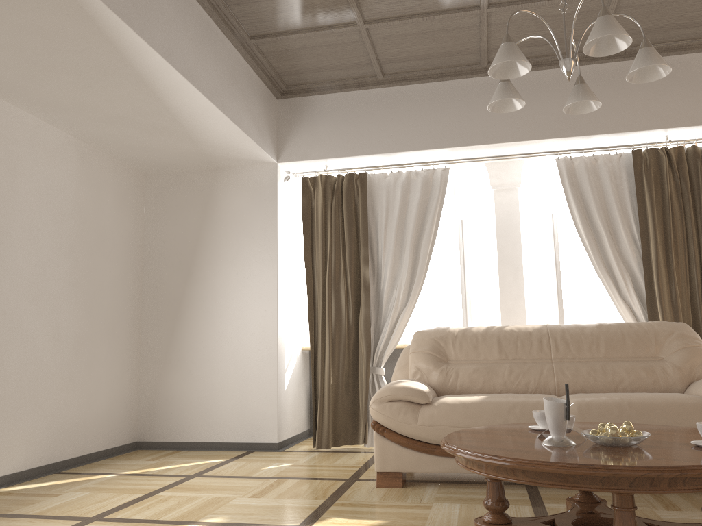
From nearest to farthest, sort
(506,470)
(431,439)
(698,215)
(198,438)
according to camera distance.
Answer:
(506,470) < (431,439) < (698,215) < (198,438)

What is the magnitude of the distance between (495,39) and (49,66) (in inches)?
113

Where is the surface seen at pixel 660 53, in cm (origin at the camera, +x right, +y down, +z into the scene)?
(226, -154, 444)

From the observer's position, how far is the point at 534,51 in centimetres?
447

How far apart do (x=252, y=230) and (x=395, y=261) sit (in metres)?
1.20

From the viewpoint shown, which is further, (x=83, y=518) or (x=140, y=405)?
(x=140, y=405)

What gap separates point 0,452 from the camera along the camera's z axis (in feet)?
11.6

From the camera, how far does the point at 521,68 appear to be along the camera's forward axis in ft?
7.91

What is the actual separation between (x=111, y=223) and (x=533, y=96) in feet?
11.2

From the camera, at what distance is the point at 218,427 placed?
4.80 m

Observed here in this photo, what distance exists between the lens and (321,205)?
496 cm

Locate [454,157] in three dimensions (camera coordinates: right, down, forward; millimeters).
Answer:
(844, -861, 4973)

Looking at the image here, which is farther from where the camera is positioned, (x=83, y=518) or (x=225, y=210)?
(x=225, y=210)

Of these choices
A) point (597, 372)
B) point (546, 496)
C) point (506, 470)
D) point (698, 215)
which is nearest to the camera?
point (506, 470)

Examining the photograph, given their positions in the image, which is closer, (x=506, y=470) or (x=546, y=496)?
(x=506, y=470)

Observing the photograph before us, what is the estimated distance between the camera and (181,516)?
9.21 feet

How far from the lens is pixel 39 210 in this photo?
397 centimetres

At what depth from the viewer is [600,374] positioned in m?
3.63

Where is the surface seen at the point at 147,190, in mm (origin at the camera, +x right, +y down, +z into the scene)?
(-1758, -629, 5239)

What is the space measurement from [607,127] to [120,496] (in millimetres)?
4046

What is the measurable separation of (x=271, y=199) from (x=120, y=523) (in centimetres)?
286

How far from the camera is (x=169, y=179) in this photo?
521 cm

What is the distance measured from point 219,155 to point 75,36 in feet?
6.10
